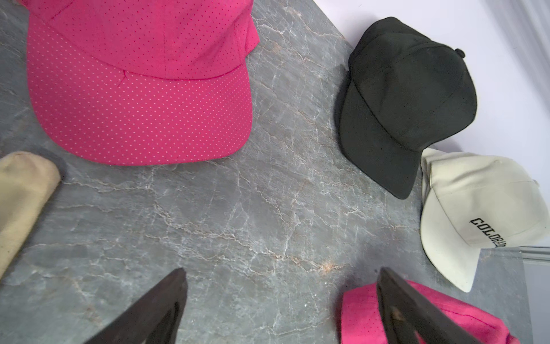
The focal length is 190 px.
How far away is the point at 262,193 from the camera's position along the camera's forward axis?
216mm

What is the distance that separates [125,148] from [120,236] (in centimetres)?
6.5

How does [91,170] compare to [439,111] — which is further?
[439,111]

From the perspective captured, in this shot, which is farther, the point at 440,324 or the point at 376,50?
the point at 376,50

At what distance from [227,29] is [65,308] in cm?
23.9

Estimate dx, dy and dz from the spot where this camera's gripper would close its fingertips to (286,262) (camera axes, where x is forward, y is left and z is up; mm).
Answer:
(115, -10, -44)

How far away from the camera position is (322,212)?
250 millimetres

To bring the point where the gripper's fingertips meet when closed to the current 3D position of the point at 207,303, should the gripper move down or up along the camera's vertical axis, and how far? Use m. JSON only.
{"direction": "down", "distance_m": 0.058}

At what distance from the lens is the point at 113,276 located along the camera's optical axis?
0.143 metres

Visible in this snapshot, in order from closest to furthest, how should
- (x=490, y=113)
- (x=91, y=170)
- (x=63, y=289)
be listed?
1. (x=63, y=289)
2. (x=91, y=170)
3. (x=490, y=113)

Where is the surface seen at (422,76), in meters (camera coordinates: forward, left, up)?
(0.253, -0.190, 0.114)

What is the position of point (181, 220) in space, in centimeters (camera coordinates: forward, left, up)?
(17.2, 8.5, -4.3)

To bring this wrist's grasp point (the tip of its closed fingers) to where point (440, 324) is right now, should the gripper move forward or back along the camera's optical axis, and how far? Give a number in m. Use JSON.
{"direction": "back", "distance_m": 0.039}

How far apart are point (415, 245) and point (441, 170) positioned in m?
0.143

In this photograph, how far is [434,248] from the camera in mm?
336

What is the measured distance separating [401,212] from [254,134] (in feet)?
0.929

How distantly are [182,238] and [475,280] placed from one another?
57.9 cm

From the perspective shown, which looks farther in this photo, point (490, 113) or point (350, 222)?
point (490, 113)

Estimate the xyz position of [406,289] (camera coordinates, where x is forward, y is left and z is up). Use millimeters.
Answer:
(73, -49, -42)

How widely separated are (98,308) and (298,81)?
301 mm

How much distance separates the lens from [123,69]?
0.159 metres

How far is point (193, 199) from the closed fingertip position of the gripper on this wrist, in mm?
119

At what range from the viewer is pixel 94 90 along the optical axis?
153 millimetres

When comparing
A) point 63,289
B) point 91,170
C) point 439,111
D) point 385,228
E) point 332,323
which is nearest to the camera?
point 63,289

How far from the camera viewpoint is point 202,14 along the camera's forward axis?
16.0 cm

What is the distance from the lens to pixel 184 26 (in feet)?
0.517

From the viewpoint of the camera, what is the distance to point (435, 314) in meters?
0.059
